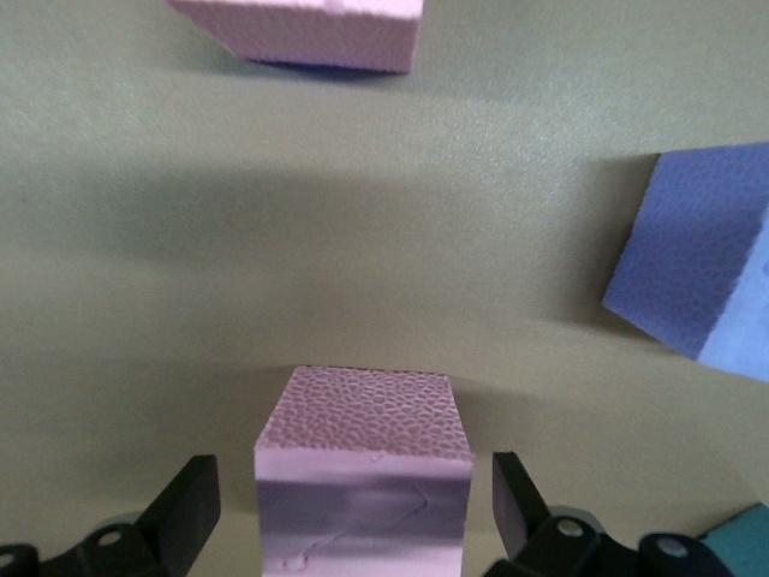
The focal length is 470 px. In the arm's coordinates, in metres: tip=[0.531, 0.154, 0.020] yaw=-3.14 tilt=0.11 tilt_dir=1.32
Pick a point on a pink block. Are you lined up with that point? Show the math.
Pink block: pixel (364, 457)
Where the gripper would land: (356, 459)
Gap right in the picture ≈ 0.006 m
Gap up in the picture ≈ 0.022 m
Picture right, in the arm's axes = (cos(yaw), sin(yaw)) = (cos(-3.14), sin(-3.14)) = (-1.000, -0.002)
Picture up, in the arm's axes = (-sin(yaw), cos(yaw)) = (0.002, -1.000)
Move = gap right · picture right + gap up · picture up = 0.006 · (-1.000, -0.002) + 0.022 · (0.002, -1.000) = (-0.006, -0.022) m
Goal = tip + move = (0.531, 0.154) + (-0.006, -0.022) = (0.525, 0.132) m
Distance to move = √((-0.006)² + (-0.022)²) = 0.023 m
Lined up (within 0.02 m)? 0.023 ≥ 0.02, so no
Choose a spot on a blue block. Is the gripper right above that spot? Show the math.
Blue block: pixel (690, 283)
Where the gripper would land: (356, 459)
Gap right in the picture ≈ 0.099 m
Gap up in the picture ≈ 0.067 m
Picture right, in the arm's axes = (cos(yaw), sin(yaw)) = (cos(-3.14), sin(-3.14)) = (-1.000, -0.002)
Picture up, in the arm's axes = (-sin(yaw), cos(yaw)) = (0.002, -1.000)
Move = gap right · picture right + gap up · picture up = 0.099 · (-1.000, -0.002) + 0.067 · (0.002, -1.000) = (-0.099, -0.067) m
Goal = tip + move = (0.531, 0.154) + (-0.099, -0.067) = (0.432, 0.087) m
Distance to move = √((-0.099)² + (-0.067)²) = 0.120 m
Lined up (within 0.02 m)? 0.120 ≥ 0.02, so no
